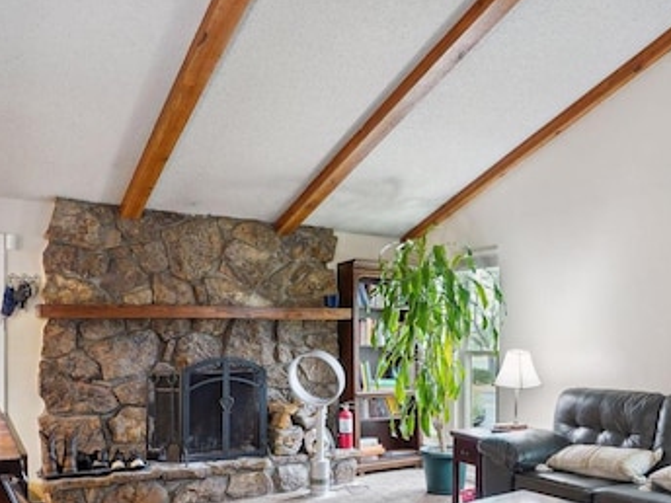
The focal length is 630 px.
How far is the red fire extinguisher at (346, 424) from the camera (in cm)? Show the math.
Edges: (345, 403), (345, 449)
True size: about 39.1 cm
Size in the image = 449 - 403 = 46 px
Distance from the camera = focal length * true size / size in the image = 630 * 39.1 / 46 = 535.5 cm
